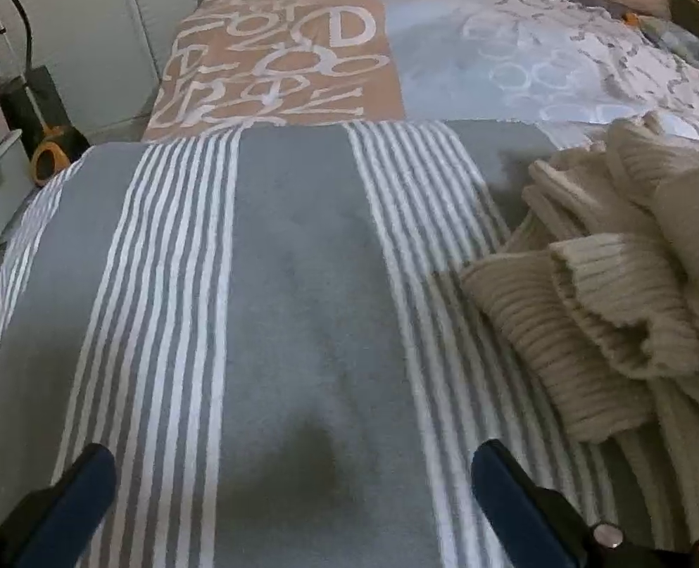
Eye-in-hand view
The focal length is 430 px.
* **depth reading for the spot at pixel (422, 433):** 6.8 in
* **depth reading for the grey-and-white striped blanket at pixel (283, 347):** 8.0 in
* **depth reading for the orange pillow at pixel (276, 58):** 36.6 in
